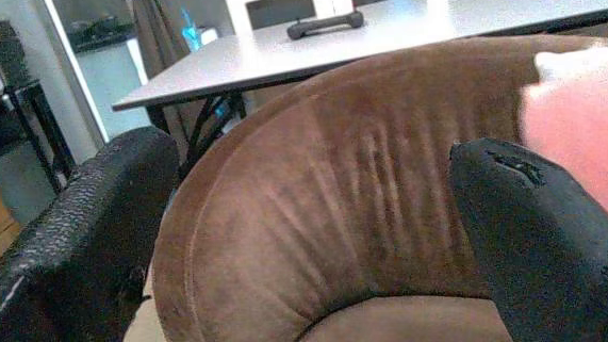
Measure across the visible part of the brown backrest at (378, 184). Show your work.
True size: about 38.7 cm
Opposite edges: (342, 69), (414, 294)
Size in pixels = sqrt((414 - 342)^2 + (294 - 69)^2) = 236 px
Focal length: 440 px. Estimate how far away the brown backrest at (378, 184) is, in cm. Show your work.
Distance from the camera = focal length * true size / size in pixels = 440 * 38.7 / 236 = 72.2 cm
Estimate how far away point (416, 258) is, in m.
0.668
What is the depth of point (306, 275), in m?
0.671
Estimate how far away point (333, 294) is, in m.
0.696
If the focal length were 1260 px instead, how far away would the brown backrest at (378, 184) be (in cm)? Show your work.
Distance from the camera = focal length * true size / size in pixels = 1260 * 38.7 / 236 = 206.6 cm
